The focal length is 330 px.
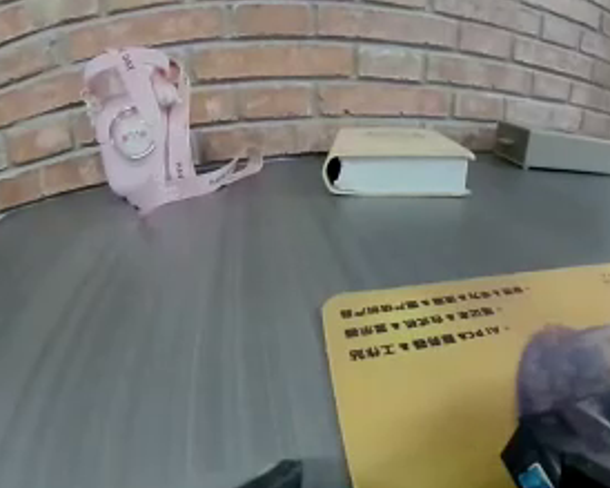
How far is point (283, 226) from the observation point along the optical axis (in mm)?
303

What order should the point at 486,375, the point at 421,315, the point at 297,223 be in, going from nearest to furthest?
the point at 486,375 → the point at 421,315 → the point at 297,223

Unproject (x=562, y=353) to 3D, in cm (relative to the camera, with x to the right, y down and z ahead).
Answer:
(12.2, 5.2, 12.4)

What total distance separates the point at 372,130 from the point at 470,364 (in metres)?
0.44

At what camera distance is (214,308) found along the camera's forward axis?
0.664ft

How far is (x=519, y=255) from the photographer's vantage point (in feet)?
0.71

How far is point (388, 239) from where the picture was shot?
0.853 feet

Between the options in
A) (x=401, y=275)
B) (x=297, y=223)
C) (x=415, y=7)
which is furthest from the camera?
(x=415, y=7)

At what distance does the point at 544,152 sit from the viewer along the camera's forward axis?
0.46 m

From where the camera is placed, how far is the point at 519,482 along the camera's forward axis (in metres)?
0.08

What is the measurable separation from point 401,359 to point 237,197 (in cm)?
29.8

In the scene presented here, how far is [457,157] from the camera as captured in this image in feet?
1.10

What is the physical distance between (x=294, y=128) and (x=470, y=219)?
0.35 metres

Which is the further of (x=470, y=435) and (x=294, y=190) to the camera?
(x=294, y=190)

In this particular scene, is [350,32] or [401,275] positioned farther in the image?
[350,32]

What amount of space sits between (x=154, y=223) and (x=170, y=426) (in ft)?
0.82

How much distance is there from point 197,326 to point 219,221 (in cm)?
15.7

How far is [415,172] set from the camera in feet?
1.14

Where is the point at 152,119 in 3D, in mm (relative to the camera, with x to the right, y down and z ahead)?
(-173, -138, 387)

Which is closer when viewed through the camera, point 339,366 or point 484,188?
point 339,366

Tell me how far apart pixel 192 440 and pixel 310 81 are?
20.28 inches

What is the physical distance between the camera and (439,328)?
0.16 metres

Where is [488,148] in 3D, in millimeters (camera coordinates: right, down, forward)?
(347, -204, 595)
